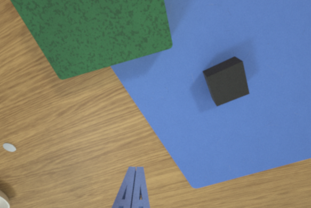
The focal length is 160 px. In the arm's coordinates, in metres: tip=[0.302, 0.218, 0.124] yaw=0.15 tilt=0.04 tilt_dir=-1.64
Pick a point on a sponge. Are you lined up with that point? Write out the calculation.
Sponge: pixel (93, 23)
Going straight down, the gripper lands at: (145, 91)
Offset right in the picture ~ -0.038 m
Offset up in the picture ~ 0.076 m
Picture right, in the arm's axes = (cos(yaw), sin(yaw)) = (cos(0.15), sin(0.15)) = (0.989, 0.149)
Picture up, in the arm's axes = (-sin(yaw), cos(yaw)) = (-0.149, 0.989)
Move = offset right * picture right + offset up * picture up = -0.038 * (0.989, 0.149) + 0.076 * (-0.149, 0.989) = (-0.049, 0.070) m
Goal = tip + move = (0.302, 0.218) + (-0.049, 0.070) = (0.253, 0.288) m
Distance to move = sqrt((-0.049)**2 + 0.070**2) = 0.085 m
Lined up (within 0.02 m)? 0.085 >= 0.02, so no
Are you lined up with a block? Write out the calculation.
Block: pixel (226, 81)
Going straight down, the gripper lands at: (145, 91)
Offset right in the picture ~ 0.087 m
Offset up in the picture ~ 0.022 m
Picture right, in the arm's axes = (cos(yaw), sin(yaw)) = (cos(0.15), sin(0.15)) = (0.989, 0.149)
Picture up, in the arm's axes = (-sin(yaw), cos(yaw)) = (-0.149, 0.989)
Move = offset right * picture right + offset up * picture up = 0.087 * (0.989, 0.149) + 0.022 * (-0.149, 0.989) = (0.083, 0.035) m
Goal = tip + move = (0.302, 0.218) + (0.083, 0.035) = (0.385, 0.253) m
Distance to move = sqrt(0.083**2 + 0.035**2) = 0.090 m
Lined up (within 0.02 m)? 0.090 >= 0.02, so no
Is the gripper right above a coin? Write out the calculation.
Coin: pixel (9, 147)
Going straight down, the gripper lands at: (145, 91)
Offset right in the picture ~ -0.219 m
Offset up in the picture ~ -0.100 m
Picture right, in the arm's axes = (cos(yaw), sin(yaw)) = (cos(0.15), sin(0.15)) = (0.989, 0.149)
Picture up, in the arm's axes = (-sin(yaw), cos(yaw)) = (-0.149, 0.989)
Move = offset right * picture right + offset up * picture up = -0.219 * (0.989, 0.149) + (-0.100) * (-0.149, 0.989) = (-0.202, -0.132) m
Goal = tip + move = (0.302, 0.218) + (-0.202, -0.132) = (0.100, 0.086) m
Distance to move = sqrt((-0.202)**2 + (-0.132)**2) = 0.241 m
Lined up (within 0.02 m)? 0.241 >= 0.02, so no
